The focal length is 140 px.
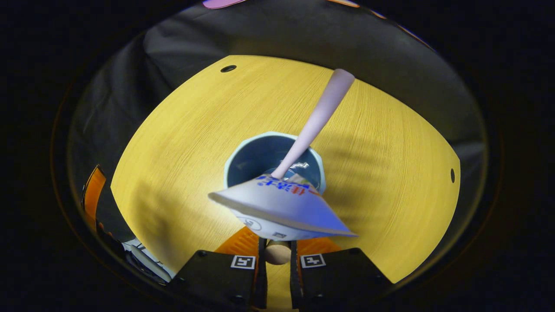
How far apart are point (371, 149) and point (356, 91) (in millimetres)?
199

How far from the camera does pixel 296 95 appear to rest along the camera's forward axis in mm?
283

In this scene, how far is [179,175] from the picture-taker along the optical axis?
225mm

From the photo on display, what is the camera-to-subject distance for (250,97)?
0.288 meters

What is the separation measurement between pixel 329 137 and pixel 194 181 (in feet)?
0.860

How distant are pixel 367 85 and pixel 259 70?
1.092 feet

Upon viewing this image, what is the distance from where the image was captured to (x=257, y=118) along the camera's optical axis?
10.24 inches

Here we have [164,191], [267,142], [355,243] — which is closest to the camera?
[267,142]

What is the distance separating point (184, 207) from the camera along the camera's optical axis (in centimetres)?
20.1

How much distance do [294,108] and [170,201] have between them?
0.333 metres

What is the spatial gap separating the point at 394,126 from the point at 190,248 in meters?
0.526

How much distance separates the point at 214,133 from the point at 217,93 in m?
0.153

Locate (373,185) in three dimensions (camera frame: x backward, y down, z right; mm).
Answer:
(-195, 51, 165)

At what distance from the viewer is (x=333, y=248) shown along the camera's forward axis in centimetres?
7.6

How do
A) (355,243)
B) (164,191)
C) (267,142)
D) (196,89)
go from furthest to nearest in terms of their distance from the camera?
(196,89), (164,191), (355,243), (267,142)

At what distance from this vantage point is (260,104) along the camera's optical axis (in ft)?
0.908

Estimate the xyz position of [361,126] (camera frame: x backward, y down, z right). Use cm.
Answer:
(-24.1, -7.8, 17.2)

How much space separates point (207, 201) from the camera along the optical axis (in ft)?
0.673

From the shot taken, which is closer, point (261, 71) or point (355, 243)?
point (355, 243)

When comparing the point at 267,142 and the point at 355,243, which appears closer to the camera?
the point at 267,142

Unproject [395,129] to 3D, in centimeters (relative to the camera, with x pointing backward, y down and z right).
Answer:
(-23.3, -8.1, 27.7)

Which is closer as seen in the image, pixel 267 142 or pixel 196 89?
pixel 267 142

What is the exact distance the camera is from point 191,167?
9.04 inches
